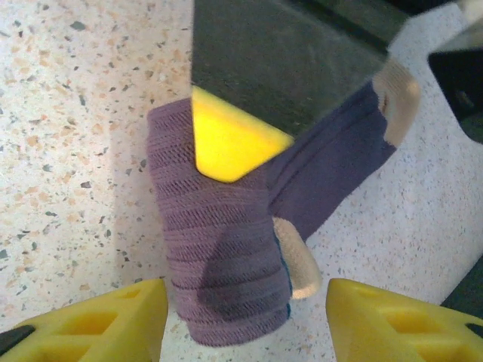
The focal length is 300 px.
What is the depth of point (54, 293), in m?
0.111
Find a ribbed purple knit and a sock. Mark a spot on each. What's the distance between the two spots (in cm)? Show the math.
Ribbed purple knit: at (232, 283), depth ≈ 10.5 cm
Sock: at (334, 156), depth ≈ 18.3 cm
Difference across the image ≈ 8.0 cm
Depth difference = 18.3 - 10.5 = 7.8 cm
Straight-line distance = sqrt(difference across the image^2 + depth difference^2) = sqrt(8.0^2 + 7.8^2) = 11.2 cm
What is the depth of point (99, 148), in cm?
11.9
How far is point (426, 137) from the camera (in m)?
0.275
